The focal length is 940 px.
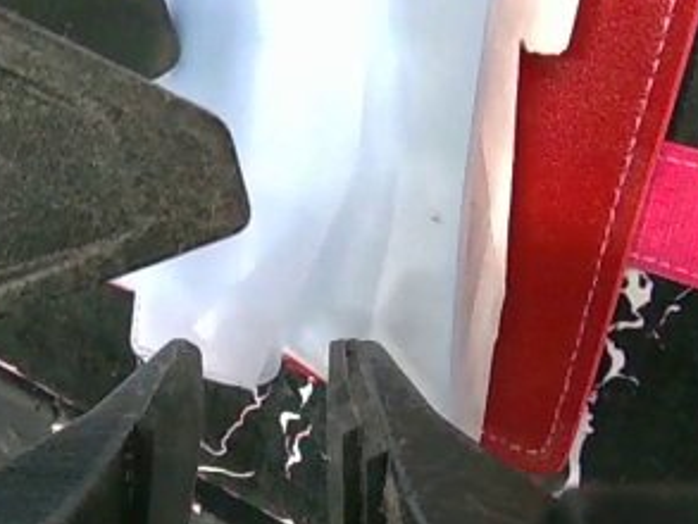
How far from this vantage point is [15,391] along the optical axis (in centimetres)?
25.5

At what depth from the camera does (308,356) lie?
18.9 centimetres

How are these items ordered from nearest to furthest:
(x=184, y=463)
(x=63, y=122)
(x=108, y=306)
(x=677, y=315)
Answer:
1. (x=63, y=122)
2. (x=184, y=463)
3. (x=677, y=315)
4. (x=108, y=306)

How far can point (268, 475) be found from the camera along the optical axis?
0.21 metres

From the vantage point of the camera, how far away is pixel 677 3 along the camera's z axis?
139 mm

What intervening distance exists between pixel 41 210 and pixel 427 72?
7.9 cm

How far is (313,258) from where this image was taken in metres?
0.17

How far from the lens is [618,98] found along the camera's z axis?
5.81 inches

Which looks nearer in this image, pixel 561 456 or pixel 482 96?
pixel 482 96

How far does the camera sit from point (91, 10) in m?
0.17

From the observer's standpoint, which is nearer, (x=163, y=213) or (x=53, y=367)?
(x=163, y=213)

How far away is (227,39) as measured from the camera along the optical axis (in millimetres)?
169

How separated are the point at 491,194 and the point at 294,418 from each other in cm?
7.3

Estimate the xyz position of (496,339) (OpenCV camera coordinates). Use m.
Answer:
(0.027, 0.014, 0.173)

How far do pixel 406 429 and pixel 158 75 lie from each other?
0.10 metres

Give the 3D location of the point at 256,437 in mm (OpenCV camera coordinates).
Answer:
(-21, 39, 210)

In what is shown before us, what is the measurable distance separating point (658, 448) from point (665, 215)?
0.04m

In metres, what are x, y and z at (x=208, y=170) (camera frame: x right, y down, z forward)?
(-0.014, -0.009, 0.092)

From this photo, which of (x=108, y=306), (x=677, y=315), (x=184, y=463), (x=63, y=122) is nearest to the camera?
(x=63, y=122)

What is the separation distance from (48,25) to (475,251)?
0.09 meters

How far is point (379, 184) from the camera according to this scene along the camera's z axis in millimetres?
162

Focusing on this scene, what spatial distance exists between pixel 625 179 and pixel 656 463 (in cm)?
5.1

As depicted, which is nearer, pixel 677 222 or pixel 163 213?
pixel 163 213
